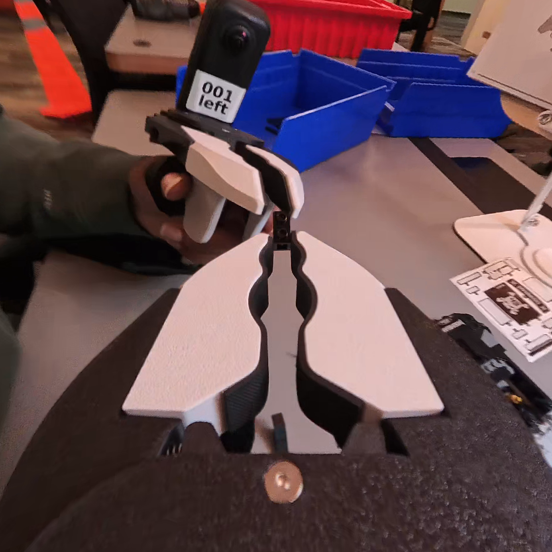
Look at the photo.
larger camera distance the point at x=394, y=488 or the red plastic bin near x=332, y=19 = red plastic bin near x=332, y=19
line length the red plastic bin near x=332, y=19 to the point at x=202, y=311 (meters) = 0.83
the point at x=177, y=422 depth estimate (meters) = 0.06
